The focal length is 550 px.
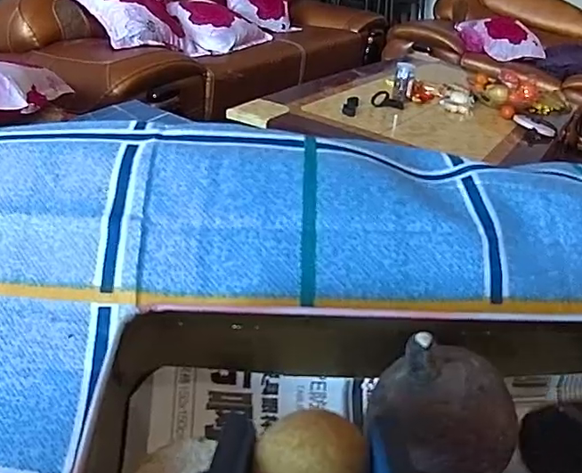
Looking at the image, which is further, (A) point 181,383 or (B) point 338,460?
(A) point 181,383

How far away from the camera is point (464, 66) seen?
9.031ft

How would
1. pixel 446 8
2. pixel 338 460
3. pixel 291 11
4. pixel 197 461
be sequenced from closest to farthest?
pixel 338 460, pixel 197 461, pixel 291 11, pixel 446 8

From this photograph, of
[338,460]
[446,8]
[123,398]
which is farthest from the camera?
[446,8]

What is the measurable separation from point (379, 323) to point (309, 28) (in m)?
3.05

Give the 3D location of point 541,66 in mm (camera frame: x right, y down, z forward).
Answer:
(1456, -1037, 2868)

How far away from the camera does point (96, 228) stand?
0.21 metres

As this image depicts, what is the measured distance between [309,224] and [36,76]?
1.34 metres

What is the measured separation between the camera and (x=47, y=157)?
0.742ft

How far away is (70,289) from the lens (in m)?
0.20

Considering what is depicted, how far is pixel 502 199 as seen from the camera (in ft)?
0.79

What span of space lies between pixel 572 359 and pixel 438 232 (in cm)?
7.6

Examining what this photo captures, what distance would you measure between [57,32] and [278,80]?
3.266 feet

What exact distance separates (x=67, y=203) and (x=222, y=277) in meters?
0.07

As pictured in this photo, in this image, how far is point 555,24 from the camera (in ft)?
10.06

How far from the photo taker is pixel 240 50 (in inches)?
90.65

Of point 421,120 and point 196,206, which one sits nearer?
point 196,206

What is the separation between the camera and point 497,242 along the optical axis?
8.72 inches

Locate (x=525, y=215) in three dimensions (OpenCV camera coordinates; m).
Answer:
(0.109, -0.012, 0.238)

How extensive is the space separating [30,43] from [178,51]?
2.000 ft

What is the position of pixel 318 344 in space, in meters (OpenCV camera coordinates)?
(0.009, 0.035, 0.177)

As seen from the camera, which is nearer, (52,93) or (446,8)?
(52,93)

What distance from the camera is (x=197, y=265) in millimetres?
210
